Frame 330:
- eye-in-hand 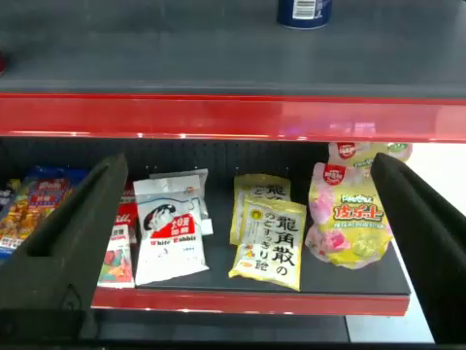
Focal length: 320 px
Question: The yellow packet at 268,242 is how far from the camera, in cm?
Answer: ~63.9cm

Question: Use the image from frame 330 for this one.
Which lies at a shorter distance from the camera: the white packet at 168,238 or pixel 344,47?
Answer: Pixel 344,47

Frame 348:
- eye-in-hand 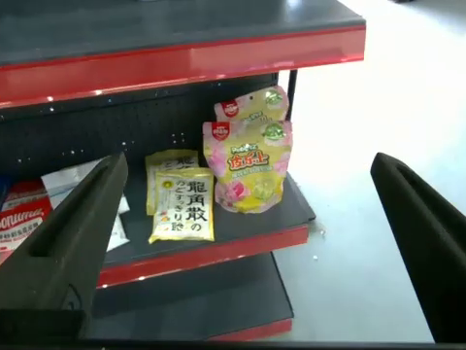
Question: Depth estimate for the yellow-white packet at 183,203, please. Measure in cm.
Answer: ~69.7cm

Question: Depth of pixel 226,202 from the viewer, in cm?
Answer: ~70.6cm

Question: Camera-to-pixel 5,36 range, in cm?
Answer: ~35.8cm

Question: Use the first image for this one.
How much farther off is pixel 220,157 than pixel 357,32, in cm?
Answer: ~37.8cm

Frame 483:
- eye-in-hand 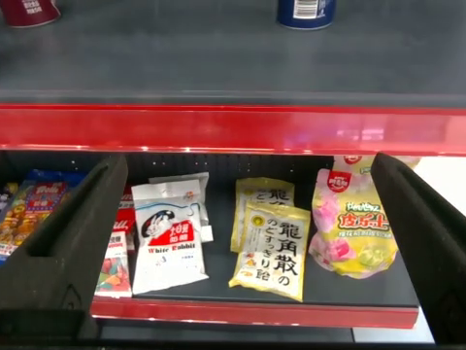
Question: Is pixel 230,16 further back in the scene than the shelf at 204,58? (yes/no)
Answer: Yes

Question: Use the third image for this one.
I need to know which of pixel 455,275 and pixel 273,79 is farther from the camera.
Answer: Pixel 273,79

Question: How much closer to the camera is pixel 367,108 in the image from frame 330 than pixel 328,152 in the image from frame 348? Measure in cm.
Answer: 146.2cm

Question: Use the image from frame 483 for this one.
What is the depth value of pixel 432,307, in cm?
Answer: ~9.3cm

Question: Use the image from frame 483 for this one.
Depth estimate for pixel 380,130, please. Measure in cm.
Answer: ~25.7cm

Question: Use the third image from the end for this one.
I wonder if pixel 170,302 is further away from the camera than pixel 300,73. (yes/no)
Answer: Yes

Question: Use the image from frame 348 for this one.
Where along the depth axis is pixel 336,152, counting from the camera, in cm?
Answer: ~174.4cm

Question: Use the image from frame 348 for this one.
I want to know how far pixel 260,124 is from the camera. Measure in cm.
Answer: ~64.0cm

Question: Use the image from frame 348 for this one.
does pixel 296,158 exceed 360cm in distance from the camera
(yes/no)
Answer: No

